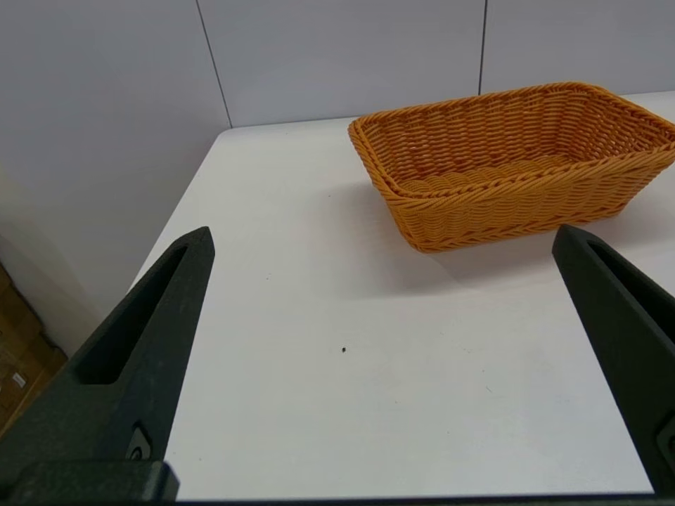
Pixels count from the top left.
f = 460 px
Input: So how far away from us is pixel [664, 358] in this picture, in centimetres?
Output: Approximately 7.7 centimetres.
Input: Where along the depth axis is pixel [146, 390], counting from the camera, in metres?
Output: Approximately 0.080 metres.
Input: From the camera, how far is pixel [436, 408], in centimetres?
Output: Approximately 31.6 centimetres.
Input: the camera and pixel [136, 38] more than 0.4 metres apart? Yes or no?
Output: Yes.
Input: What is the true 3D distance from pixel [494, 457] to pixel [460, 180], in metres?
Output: Approximately 0.338 metres.
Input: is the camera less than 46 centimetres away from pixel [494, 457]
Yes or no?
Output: Yes.
